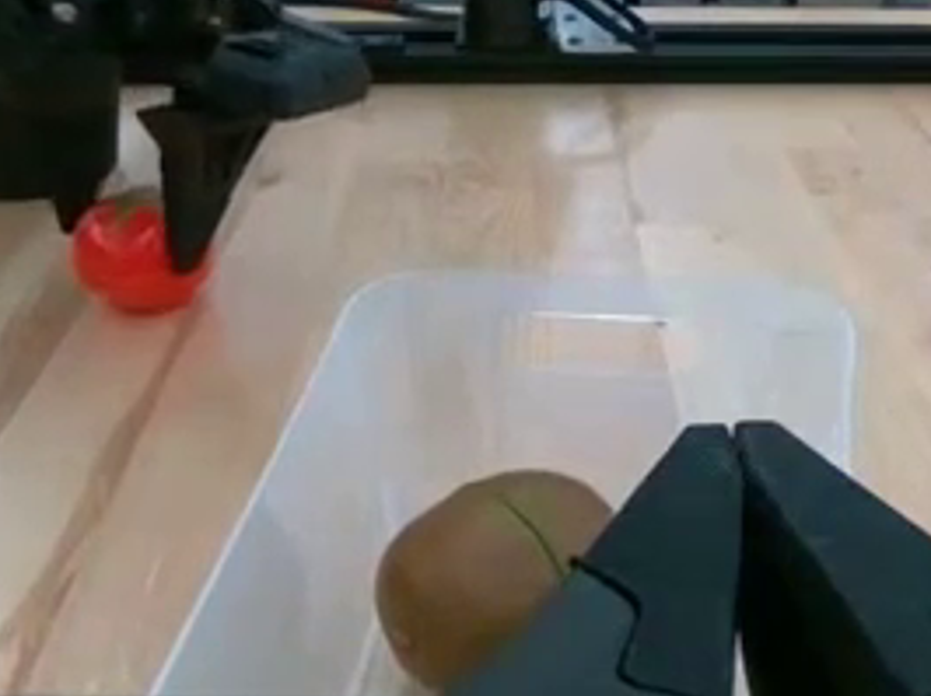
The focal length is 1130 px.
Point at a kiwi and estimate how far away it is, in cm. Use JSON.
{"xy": [477, 561], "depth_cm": 27.7}
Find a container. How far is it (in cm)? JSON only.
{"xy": [491, 372], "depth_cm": 42.3}
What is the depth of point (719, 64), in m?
0.73
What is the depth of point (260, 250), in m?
0.51
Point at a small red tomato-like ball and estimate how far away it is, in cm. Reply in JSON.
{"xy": [117, 246], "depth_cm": 44.0}
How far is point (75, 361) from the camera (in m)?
0.42
